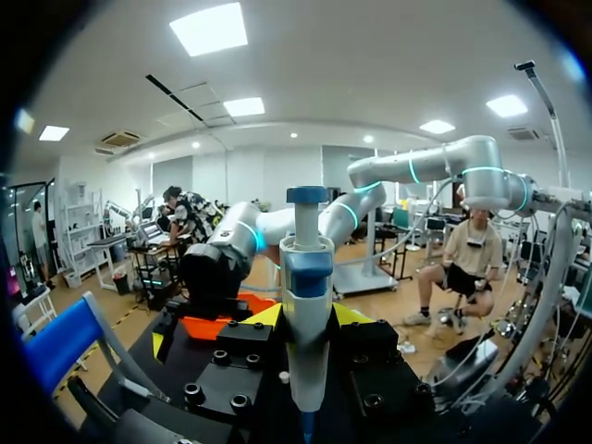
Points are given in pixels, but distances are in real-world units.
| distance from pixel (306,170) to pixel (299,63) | 363 centimeters |
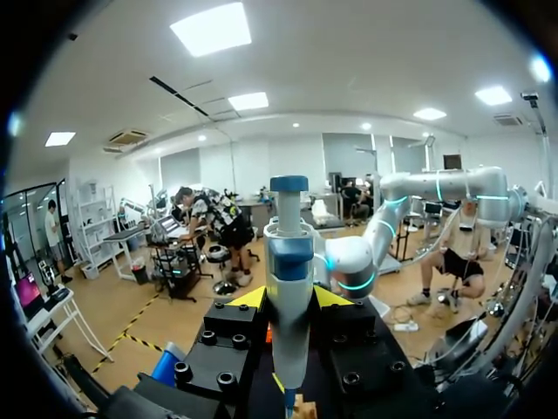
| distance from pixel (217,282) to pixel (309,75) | 305 centimeters |
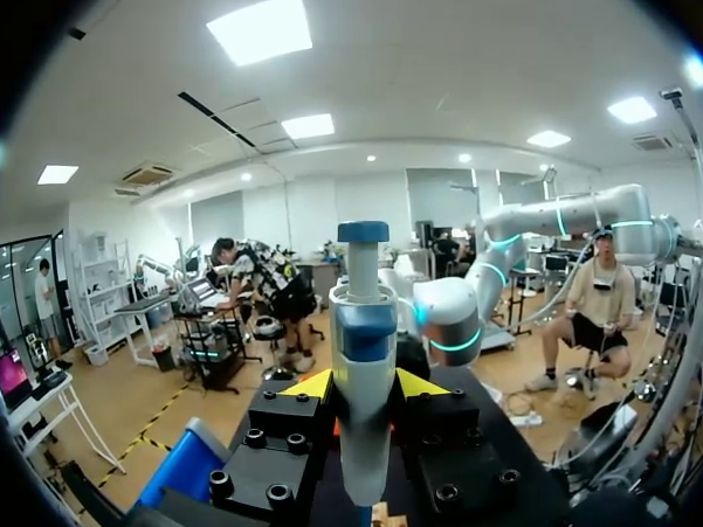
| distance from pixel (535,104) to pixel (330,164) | 355 centimeters |
